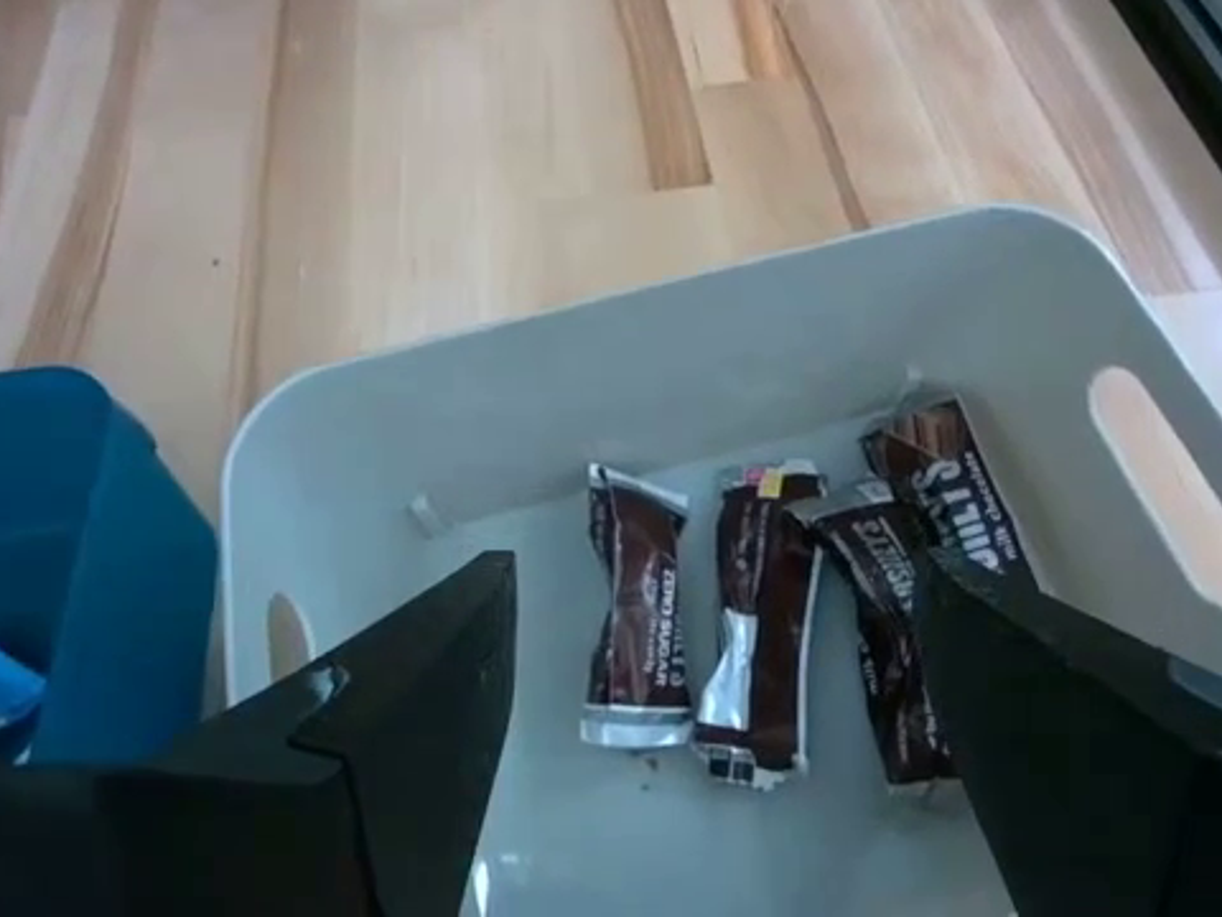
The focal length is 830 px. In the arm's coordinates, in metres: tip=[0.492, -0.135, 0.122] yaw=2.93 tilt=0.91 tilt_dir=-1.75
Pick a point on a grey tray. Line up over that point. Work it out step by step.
Grey tray: at (1172, 510)
Spot straight below the gripper: (717, 761)
Offset right in the picture ~ 0.104 m
Offset up in the picture ~ 0.045 m
Picture right, in the arm's axes = (cos(yaw), sin(yaw)) = (cos(2.93), sin(2.93)) = (-0.978, 0.210)
Picture up, in the arm's axes = (-sin(yaw), cos(yaw)) = (-0.210, -0.978)
Move = offset right * picture right + offset up * picture up = 0.104 * (-0.978, 0.210) + 0.045 * (-0.210, -0.978) = (-0.111, -0.022) m
Goal = tip + move = (0.492, -0.135) + (-0.111, -0.022) = (0.381, -0.157) m
Distance to move = sqrt((-0.111)**2 + (-0.022)**2) = 0.113 m
Lined up before the move (within 0.02 m)? 0.113 >= 0.02, so no
